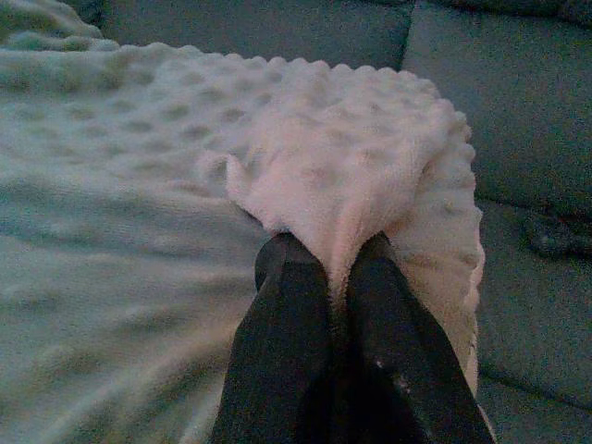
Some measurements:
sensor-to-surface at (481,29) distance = 55.8cm
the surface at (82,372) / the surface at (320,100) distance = 13.6cm
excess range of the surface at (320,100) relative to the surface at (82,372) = 9.1cm
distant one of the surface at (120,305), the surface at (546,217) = the surface at (546,217)
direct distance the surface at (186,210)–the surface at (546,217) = 59.6cm
